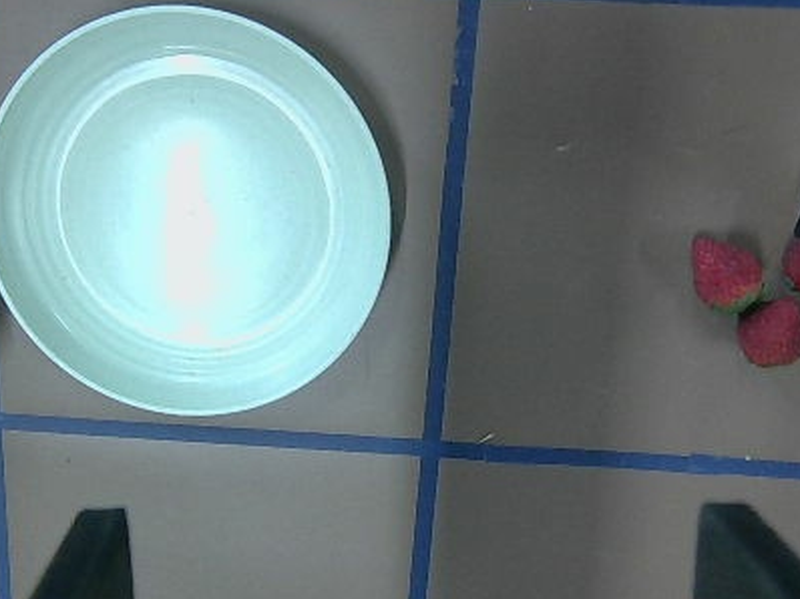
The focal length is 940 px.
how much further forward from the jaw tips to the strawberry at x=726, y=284 0.293 metres
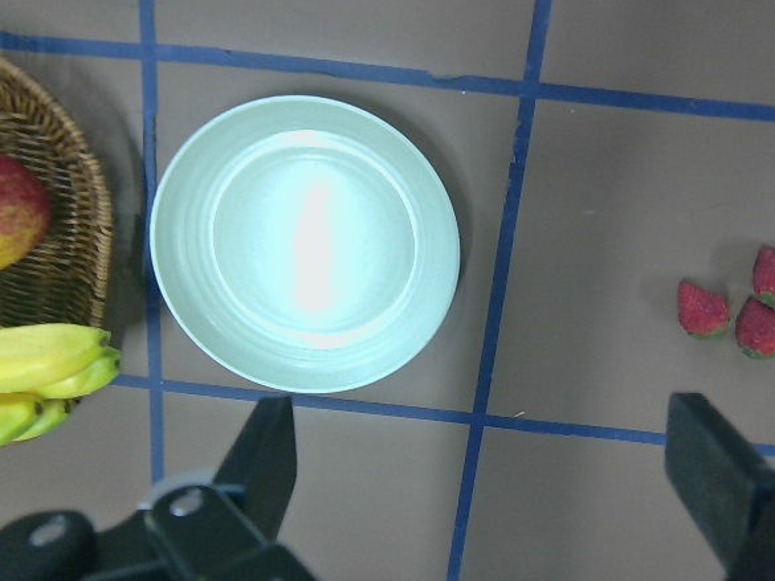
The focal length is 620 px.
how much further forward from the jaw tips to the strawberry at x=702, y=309 0.240 metres
